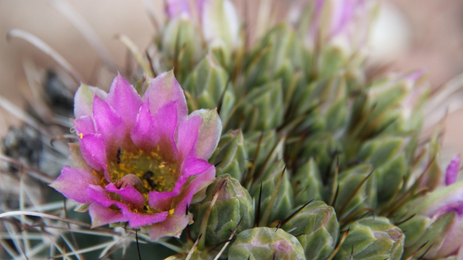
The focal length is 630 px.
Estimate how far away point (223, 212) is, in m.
0.18
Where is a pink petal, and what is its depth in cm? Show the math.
Pixel: (184, 177)
Edges: (152, 207), (203, 159)
Span in pixels = √((203 − 152)² + (207 − 159)²) = 70 px
True span ≈ 1.8 cm
Depth = focal length × true span ÷ span in pixels = 630 × 1.8 ÷ 70 = 16.2 cm
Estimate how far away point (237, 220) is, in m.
0.18
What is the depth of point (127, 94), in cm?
17.3
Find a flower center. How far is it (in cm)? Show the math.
Pixel: (145, 170)
Edges: (111, 161), (177, 178)
Span in pixels = √((177 − 111)² + (178 − 161)²) = 68 px
True span ≈ 2.0 cm
Depth = focal length × true span ÷ span in pixels = 630 × 2.0 ÷ 68 = 18.5 cm
